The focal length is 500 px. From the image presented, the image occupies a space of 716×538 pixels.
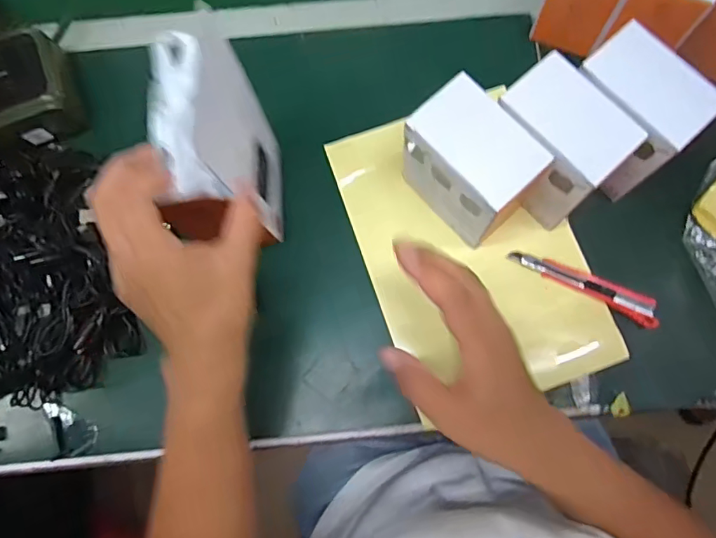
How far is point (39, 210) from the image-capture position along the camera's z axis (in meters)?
0.464

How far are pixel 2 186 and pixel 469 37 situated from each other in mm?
470

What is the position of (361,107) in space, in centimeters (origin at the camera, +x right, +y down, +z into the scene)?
(0.5, -18.4, 56.5)

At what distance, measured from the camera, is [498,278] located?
45.3cm

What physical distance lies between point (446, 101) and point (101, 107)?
1.207 feet

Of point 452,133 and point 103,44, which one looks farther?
point 103,44

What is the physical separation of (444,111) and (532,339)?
218 millimetres

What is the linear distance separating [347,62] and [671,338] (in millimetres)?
429

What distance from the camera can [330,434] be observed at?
0.440 m

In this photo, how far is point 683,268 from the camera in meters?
0.441

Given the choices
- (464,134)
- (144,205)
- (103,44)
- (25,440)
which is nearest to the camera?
(144,205)

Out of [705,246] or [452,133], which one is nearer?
[452,133]

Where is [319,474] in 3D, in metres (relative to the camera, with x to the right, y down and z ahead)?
(-0.041, 0.233, 0.585)

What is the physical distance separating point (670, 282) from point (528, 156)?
21.5cm

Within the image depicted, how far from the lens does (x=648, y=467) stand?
1047 mm

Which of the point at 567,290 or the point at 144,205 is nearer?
the point at 144,205

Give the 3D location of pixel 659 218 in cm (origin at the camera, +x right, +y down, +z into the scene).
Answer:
(28.6, -4.8, 45.0)

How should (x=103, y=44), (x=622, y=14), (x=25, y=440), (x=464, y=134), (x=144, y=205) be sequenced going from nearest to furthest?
(x=144, y=205) → (x=464, y=134) → (x=622, y=14) → (x=25, y=440) → (x=103, y=44)

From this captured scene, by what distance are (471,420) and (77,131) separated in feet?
1.510

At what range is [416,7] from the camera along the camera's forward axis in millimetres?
517

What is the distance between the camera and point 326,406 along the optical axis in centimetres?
44.5

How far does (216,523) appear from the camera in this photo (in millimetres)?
350

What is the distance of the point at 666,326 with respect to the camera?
45.1 cm
